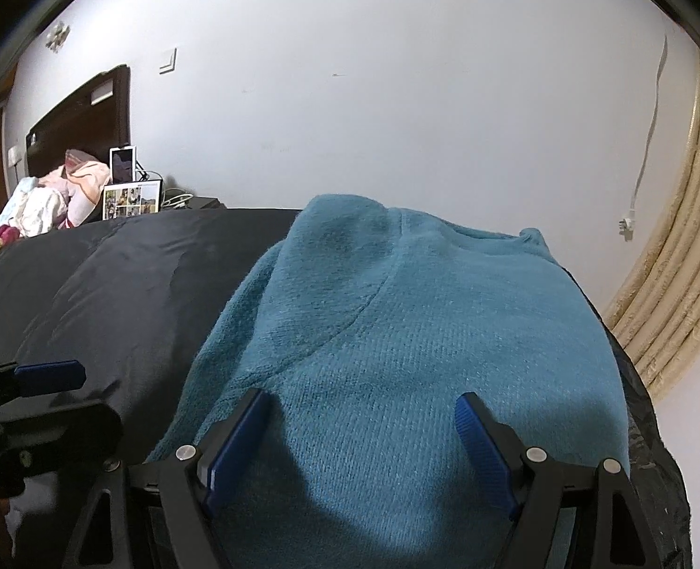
[INFO] spatial distance the light blue fleece garment at pixel (405, 345) to the spot at pixel (575, 128): 812 mm
[INFO] spatial distance the spot at pixel (166, 469) to the white wall at pixel (358, 105): 785 mm
[INFO] spatial distance the framed photo collage at pixel (131, 200) to the spot at pixel (147, 365): 771 mm
[INFO] spatial distance the spot at pixel (477, 96) to the spot at pixel (326, 118): 392 mm
[INFO] spatial distance the spot at pixel (406, 82) to the spot at pixel (344, 505): 785 mm
[INFO] nearer the camera, the light blue fleece garment at pixel (405, 345) or the framed photo collage at pixel (131, 200): The light blue fleece garment
[INFO] closer one (the spot at pixel (575, 128), the spot at pixel (344, 505)): The spot at pixel (344, 505)
[INFO] the white wall at pixel (358, 105) camera depth: 645 mm
